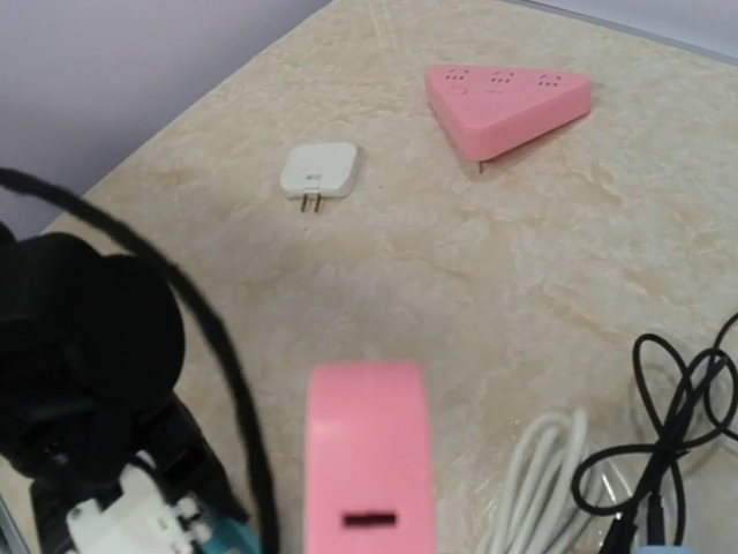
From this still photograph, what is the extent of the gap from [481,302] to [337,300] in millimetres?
106

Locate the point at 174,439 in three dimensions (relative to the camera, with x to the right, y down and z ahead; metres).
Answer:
(-0.094, 0.080, 0.279)

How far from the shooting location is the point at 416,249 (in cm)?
44.6

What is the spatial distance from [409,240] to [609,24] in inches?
13.91

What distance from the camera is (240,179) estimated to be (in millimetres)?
549

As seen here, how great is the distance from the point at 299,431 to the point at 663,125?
387 mm

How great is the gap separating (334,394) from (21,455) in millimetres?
224

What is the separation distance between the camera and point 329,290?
444 millimetres

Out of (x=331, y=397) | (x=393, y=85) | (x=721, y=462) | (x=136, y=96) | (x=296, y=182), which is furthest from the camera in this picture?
(x=136, y=96)

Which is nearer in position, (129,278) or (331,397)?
(331,397)

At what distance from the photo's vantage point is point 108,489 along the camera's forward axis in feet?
0.856

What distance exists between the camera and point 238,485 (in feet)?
1.208

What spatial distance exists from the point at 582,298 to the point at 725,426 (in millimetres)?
130

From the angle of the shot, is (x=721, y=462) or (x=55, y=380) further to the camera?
(x=721, y=462)

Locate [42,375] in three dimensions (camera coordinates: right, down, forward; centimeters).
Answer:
(-11.3, 3.5, 19.1)

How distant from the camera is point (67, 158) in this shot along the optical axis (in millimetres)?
626

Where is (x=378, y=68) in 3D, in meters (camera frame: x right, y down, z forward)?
(0.016, -0.222, 0.606)

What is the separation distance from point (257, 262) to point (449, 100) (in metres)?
0.208

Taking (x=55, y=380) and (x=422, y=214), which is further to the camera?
(x=422, y=214)

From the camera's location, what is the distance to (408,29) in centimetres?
64.2

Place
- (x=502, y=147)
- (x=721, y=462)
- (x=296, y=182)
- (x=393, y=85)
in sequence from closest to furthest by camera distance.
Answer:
(x=721, y=462) → (x=502, y=147) → (x=296, y=182) → (x=393, y=85)

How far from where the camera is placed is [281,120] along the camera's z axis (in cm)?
59.1

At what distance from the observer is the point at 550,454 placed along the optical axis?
330 millimetres
